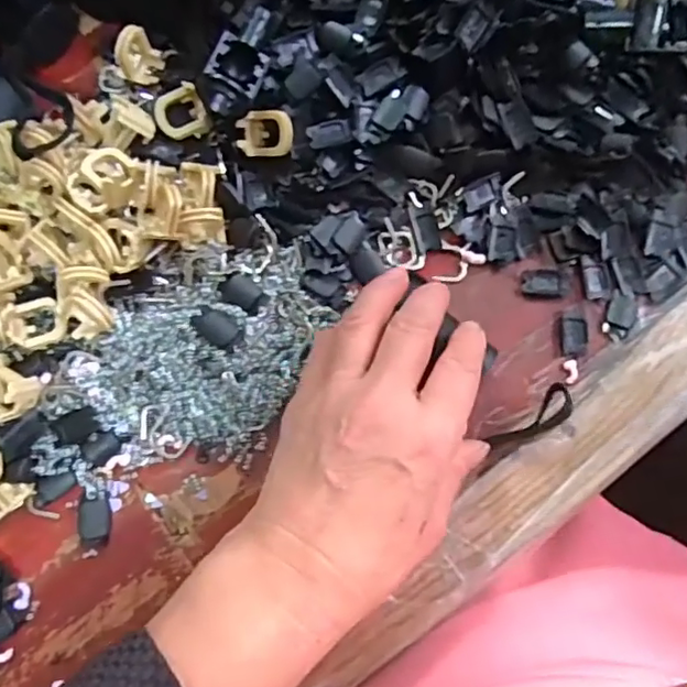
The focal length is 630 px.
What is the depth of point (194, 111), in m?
0.303
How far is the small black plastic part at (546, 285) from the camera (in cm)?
31.6
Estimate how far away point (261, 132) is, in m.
0.304
